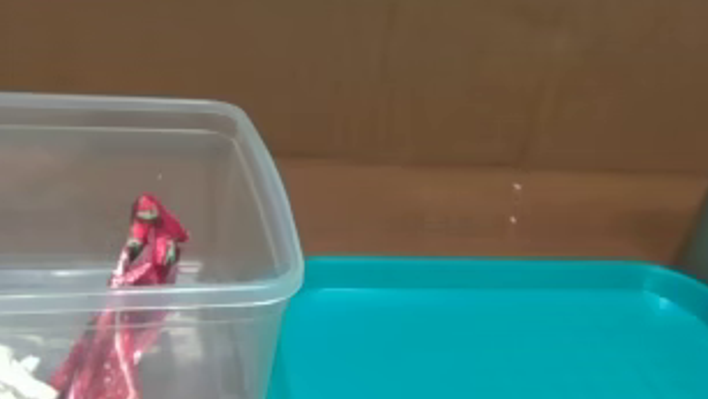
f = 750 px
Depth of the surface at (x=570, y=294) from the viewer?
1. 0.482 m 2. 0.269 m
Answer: 1. 0.482 m
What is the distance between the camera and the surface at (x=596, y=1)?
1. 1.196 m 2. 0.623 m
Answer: 2. 0.623 m
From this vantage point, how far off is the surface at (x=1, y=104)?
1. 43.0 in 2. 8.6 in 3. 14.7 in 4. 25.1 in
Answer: 3. 14.7 in
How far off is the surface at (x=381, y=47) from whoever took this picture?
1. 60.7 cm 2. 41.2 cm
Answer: 1. 60.7 cm
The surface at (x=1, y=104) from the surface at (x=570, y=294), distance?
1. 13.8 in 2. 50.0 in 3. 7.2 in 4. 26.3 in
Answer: 1. 13.8 in
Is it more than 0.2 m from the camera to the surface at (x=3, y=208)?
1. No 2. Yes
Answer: 2. Yes
